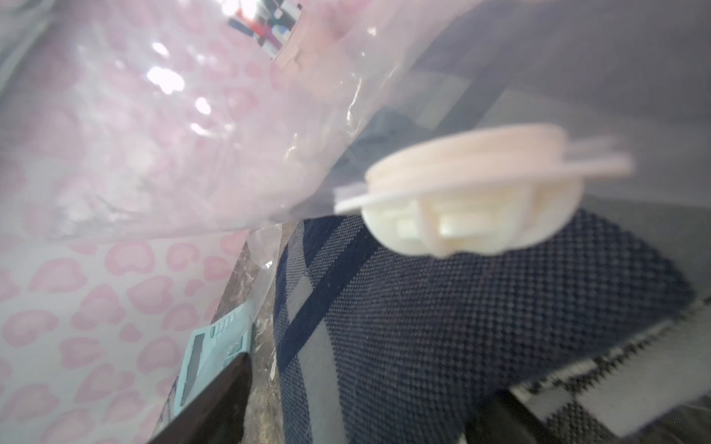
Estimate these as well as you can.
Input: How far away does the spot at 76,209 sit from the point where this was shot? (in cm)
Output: 42.6
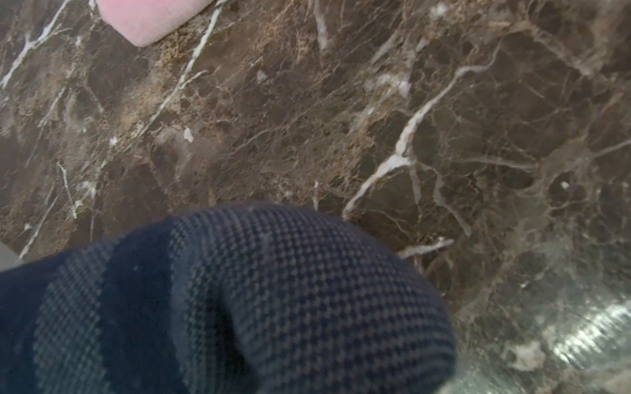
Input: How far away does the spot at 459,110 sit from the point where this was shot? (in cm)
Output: 15.8
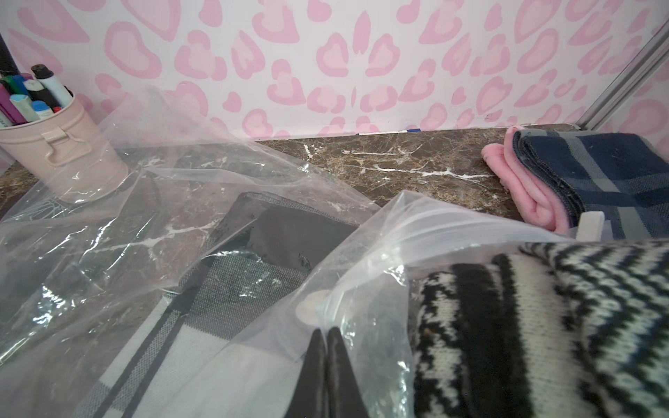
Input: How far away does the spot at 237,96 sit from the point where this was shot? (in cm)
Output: 41.5
